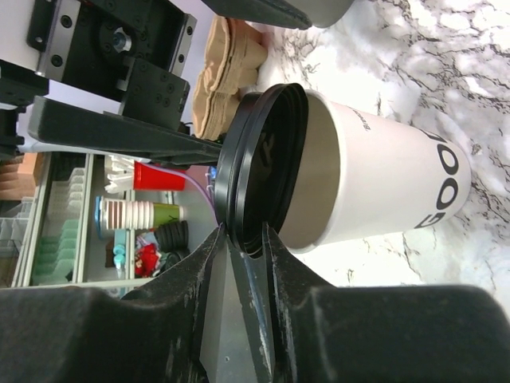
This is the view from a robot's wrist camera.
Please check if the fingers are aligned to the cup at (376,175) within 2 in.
no
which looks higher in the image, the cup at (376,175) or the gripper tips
the cup at (376,175)
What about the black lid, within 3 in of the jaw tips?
yes
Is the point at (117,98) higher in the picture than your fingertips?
yes
